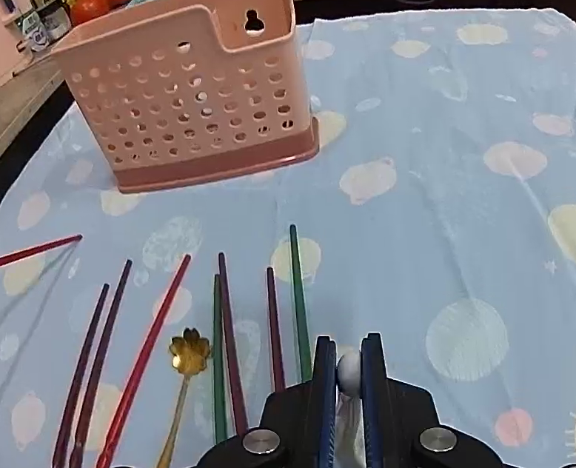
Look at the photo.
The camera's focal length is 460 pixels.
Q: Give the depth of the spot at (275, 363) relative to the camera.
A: About 25.0 cm
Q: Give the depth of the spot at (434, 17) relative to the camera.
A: About 50.9 cm
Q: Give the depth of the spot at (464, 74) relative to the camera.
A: About 40.3 cm
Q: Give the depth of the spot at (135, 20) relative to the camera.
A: About 33.5 cm
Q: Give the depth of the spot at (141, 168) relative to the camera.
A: About 37.8 cm
